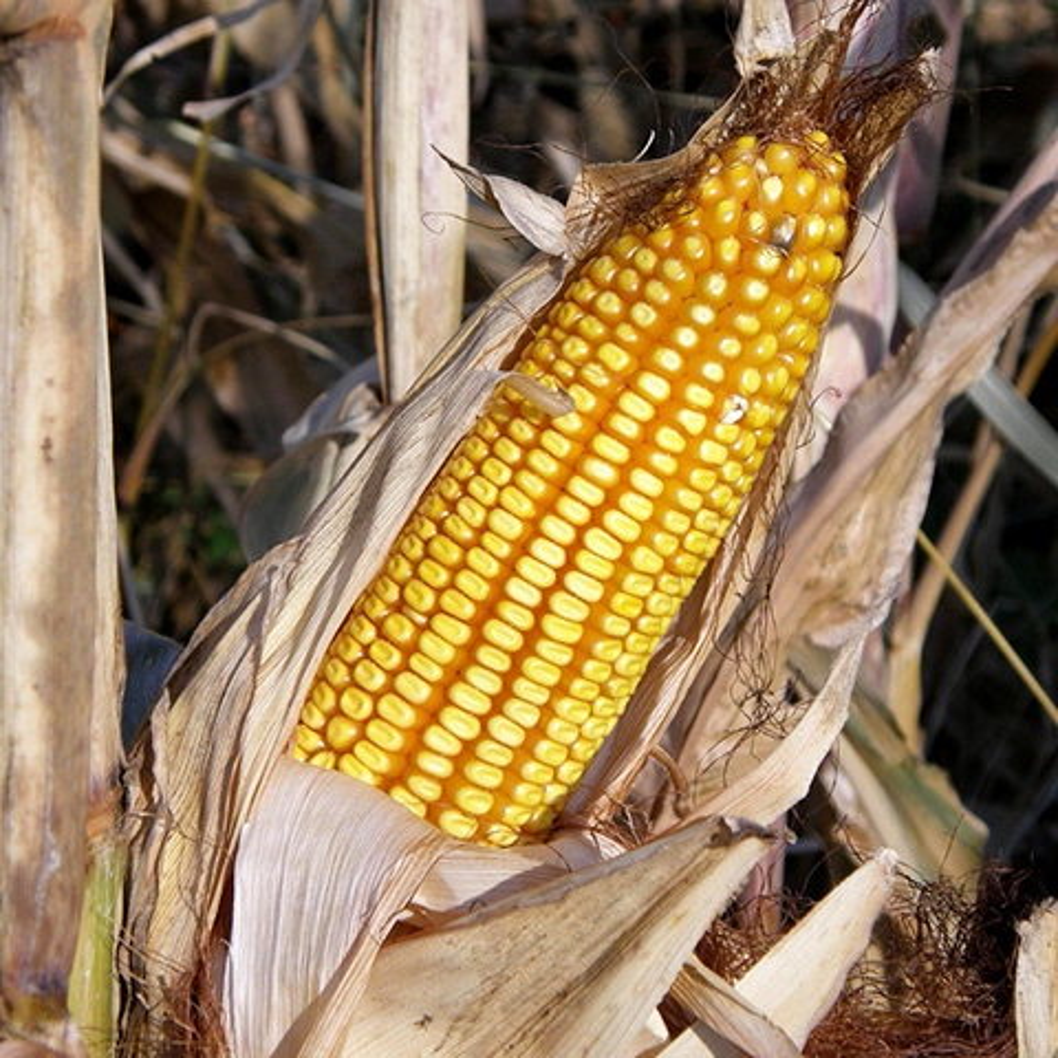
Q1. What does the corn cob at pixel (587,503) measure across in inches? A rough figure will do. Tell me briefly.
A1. Around 2 inches, I'd say.

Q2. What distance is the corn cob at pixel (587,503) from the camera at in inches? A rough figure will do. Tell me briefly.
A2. That's 14 inches.

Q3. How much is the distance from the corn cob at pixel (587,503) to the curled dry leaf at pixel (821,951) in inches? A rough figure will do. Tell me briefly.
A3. My estimate is 4 inches.

